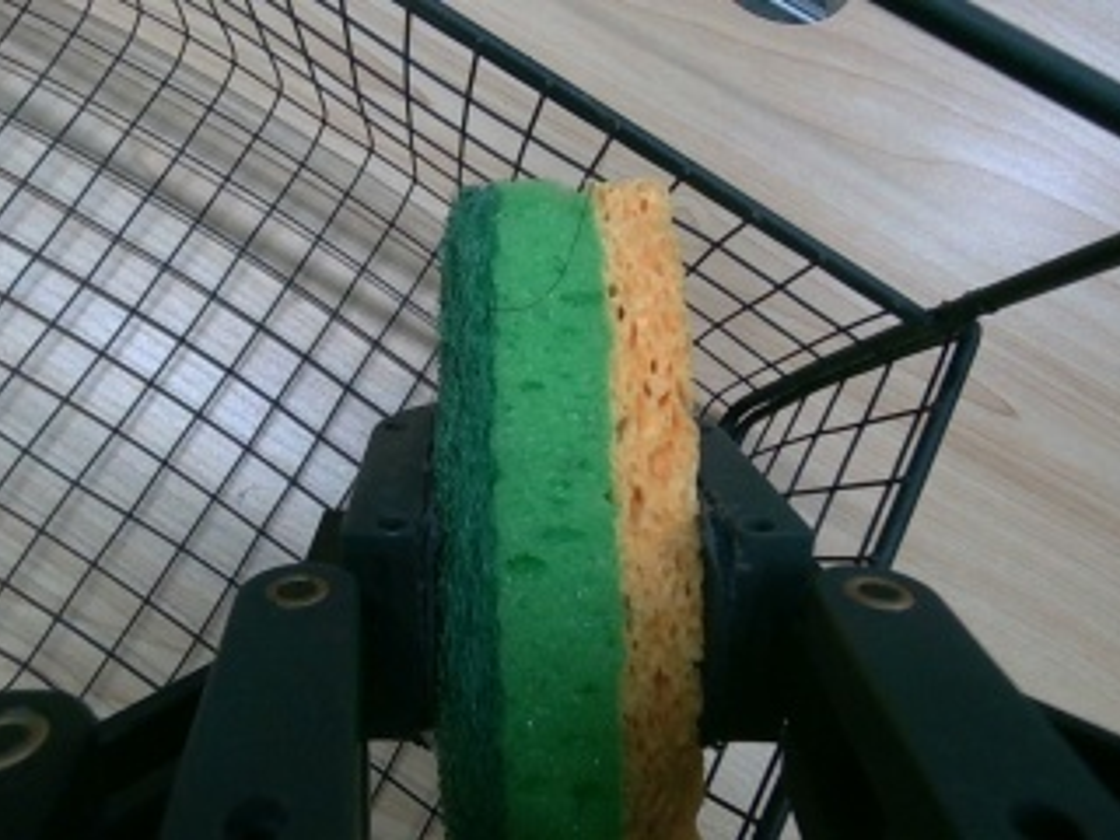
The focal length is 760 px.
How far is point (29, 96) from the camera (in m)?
0.184
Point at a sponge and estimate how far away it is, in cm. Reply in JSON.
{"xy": [565, 432], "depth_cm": 7.2}
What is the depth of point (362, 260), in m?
0.186
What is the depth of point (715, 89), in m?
0.211
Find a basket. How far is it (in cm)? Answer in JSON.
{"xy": [92, 204], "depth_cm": 18.1}
